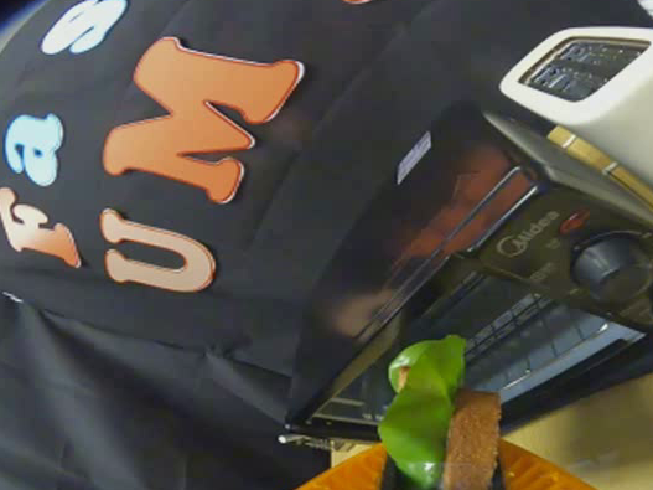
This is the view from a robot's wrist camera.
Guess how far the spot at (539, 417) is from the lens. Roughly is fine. 26 cm
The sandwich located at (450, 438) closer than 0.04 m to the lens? no
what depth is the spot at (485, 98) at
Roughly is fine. 57 cm
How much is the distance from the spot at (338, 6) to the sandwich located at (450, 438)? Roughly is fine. 64 cm
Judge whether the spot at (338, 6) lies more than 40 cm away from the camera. yes
